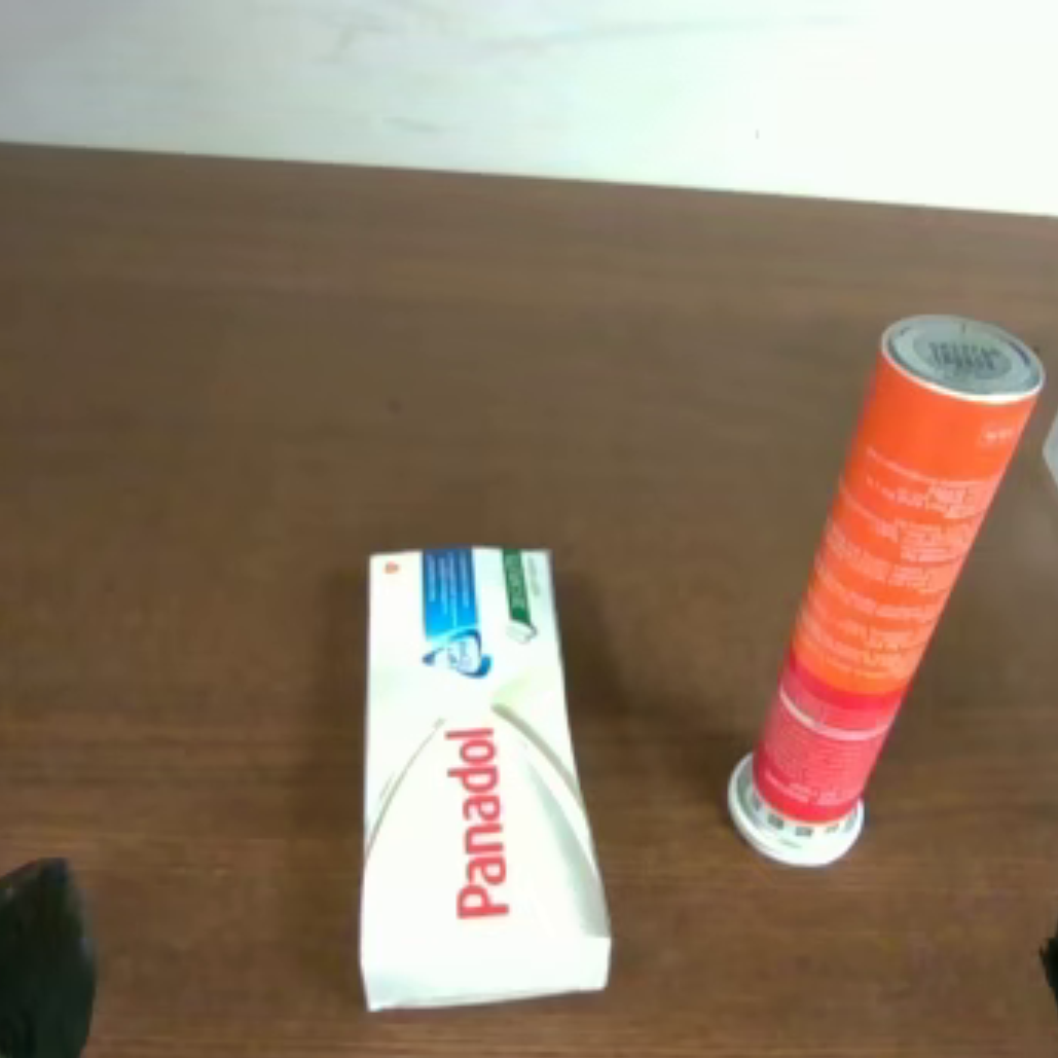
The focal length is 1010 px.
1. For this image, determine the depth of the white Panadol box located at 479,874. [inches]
8.3
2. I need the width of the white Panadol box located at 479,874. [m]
0.047
